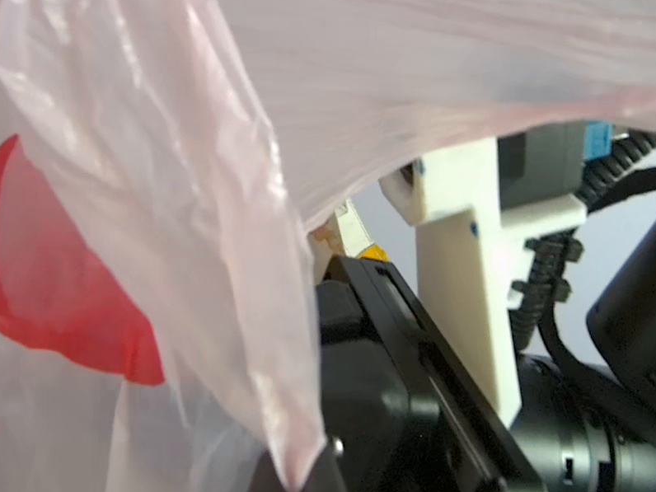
What's the range from the camera to the spot at (x=414, y=68)?
=> Somewhere near 0.072 m.
How far is the spot at (x=419, y=344) from the spot at (x=297, y=481)?
=> Roughly 0.094 m.
I'd like the distance from the camera to the spot at (x=525, y=228).
=> Roughly 0.146 m from the viewpoint.
Is it the spot at (x=419, y=344) or the spot at (x=236, y=99) that's farther from the camera?
=> The spot at (x=419, y=344), it's more distant.
What's the depth of the spot at (x=297, y=481) in this frame?
=> Somewhere near 0.082 m.
